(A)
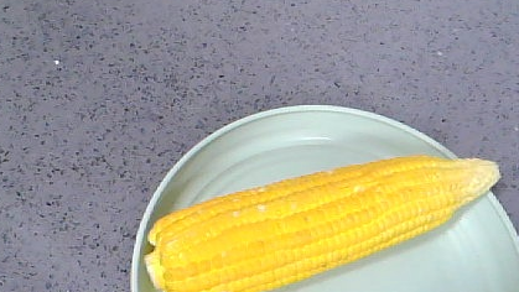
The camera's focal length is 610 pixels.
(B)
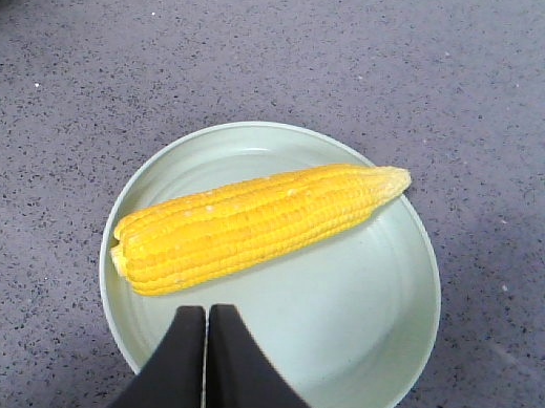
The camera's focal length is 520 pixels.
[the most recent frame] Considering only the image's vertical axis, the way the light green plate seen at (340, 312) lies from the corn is down.
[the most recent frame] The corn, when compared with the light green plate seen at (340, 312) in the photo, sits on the left.
